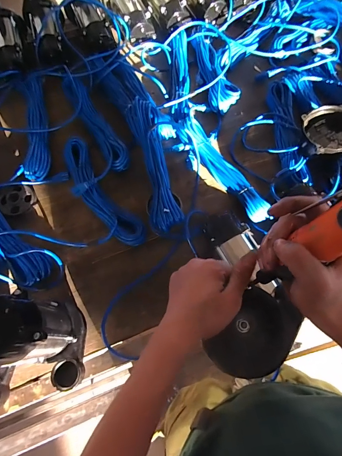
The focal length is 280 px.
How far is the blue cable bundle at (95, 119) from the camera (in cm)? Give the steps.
Endpoints: (67, 75), (125, 169)
Actual size ≈ 30.5 cm
Size in the image = √((125 - 67)² + (169 - 75)²) = 110 px
Depth = focal length · actual size / size in the image = 280 · 30.5 / 110 = 77.6 cm
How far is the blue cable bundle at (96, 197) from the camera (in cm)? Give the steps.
Endpoints: (66, 143), (137, 245)
Actual size ≈ 31.1 cm
Size in the image = √((137 - 66)² + (245 - 143)²) = 124 px
Depth = focal length · actual size / size in the image = 280 · 31.1 / 124 = 70.2 cm
